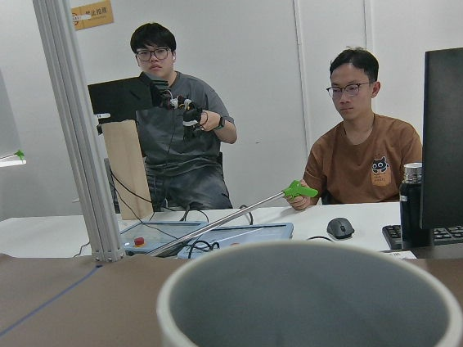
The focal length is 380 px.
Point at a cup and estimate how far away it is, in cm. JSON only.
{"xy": [289, 315], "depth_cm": 14.8}
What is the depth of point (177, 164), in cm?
180.8
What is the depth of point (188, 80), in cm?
185.3
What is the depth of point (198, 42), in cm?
256.4
